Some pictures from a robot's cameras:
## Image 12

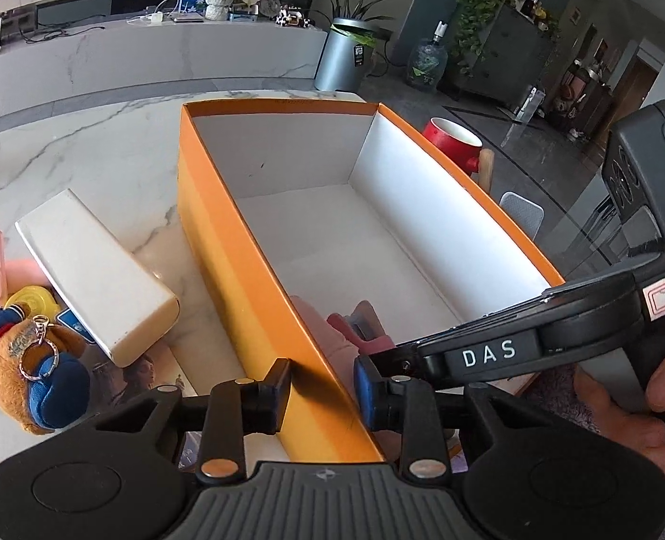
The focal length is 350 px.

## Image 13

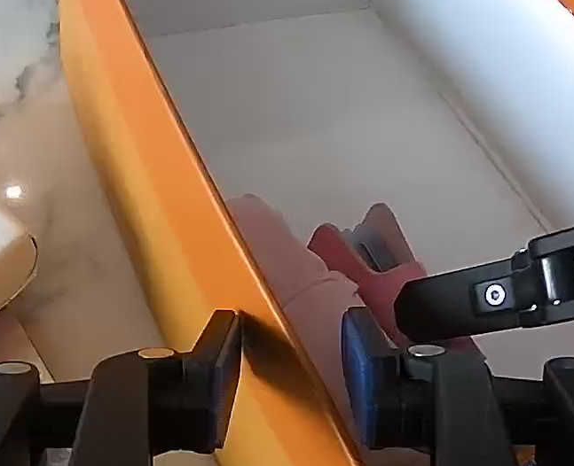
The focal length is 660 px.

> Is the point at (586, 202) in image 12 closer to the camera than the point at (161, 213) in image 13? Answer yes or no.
No.
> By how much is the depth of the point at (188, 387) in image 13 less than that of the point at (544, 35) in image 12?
2159 millimeters.
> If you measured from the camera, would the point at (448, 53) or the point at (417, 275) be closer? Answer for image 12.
The point at (417, 275).
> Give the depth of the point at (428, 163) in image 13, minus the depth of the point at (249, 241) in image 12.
181 millimeters.
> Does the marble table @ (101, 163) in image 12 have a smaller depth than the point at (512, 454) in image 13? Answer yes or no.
No.
